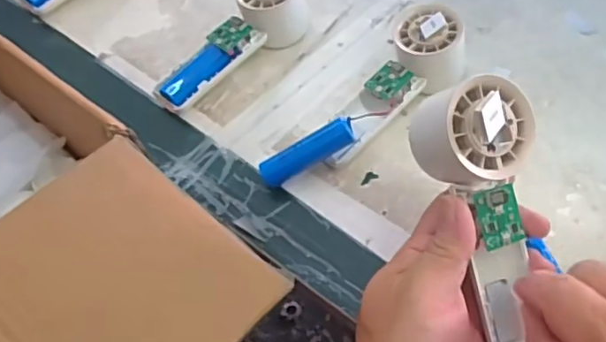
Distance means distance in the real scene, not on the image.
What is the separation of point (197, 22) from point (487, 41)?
0.273 metres

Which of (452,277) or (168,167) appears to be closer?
(452,277)

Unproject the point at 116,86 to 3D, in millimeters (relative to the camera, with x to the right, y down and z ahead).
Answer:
(-161, -75, 541)

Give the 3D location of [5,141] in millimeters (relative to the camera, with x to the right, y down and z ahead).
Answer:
(-246, -26, 531)

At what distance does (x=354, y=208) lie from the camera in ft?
1.412

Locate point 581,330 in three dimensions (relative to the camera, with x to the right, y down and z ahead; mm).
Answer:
(122, 70, 246)

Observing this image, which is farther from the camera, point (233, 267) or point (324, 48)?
point (324, 48)

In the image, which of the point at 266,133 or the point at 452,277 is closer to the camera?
the point at 452,277

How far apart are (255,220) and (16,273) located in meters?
0.150

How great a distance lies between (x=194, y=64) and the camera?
1.661 feet

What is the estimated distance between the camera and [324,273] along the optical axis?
1.328 ft

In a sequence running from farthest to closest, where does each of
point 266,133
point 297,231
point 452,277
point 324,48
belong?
1. point 324,48
2. point 266,133
3. point 297,231
4. point 452,277

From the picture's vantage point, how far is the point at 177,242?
1.179 ft

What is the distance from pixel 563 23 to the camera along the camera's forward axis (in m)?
0.519

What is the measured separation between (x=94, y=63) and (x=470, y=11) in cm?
34.9

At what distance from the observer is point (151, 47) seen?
55.7 centimetres

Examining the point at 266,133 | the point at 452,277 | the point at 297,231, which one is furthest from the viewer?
the point at 266,133

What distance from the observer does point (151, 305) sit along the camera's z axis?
341mm

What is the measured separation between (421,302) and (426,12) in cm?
26.3

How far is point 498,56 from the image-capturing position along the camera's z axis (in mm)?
502

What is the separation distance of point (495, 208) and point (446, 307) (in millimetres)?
63

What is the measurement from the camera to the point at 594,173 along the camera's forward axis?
419 millimetres

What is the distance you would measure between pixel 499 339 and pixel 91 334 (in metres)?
0.224
